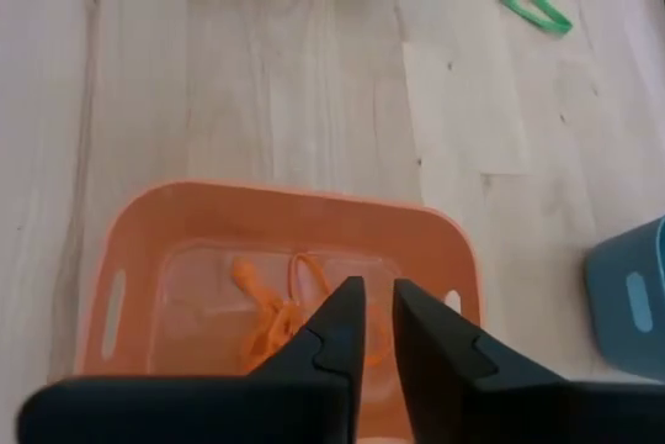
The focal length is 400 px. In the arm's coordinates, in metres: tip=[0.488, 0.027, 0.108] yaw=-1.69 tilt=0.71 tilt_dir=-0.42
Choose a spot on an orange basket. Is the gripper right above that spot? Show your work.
Orange basket: at (133, 247)
Spot straight below the gripper: (312, 323)
Gap right in the picture ~ -0.081 m
Gap up in the picture ~ 0.024 m
Picture right, in the arm's axes = (cos(yaw), sin(yaw)) = (cos(-1.69), sin(-1.69)) = (-0.119, -0.993)
Picture up, in the arm's axes = (-sin(yaw), cos(yaw)) = (0.993, -0.119)
Move = gap right * picture right + gap up * picture up = -0.081 * (-0.119, -0.993) + 0.024 * (0.993, -0.119) = (0.033, 0.078) m
New position = tip + move = (0.488, 0.027) + (0.033, 0.078) = (0.521, 0.105) m
Length of the move = sqrt(0.033**2 + 0.078**2) = 0.085 m
Lined up (within 0.02 m)? 0.085 >= 0.02, so no
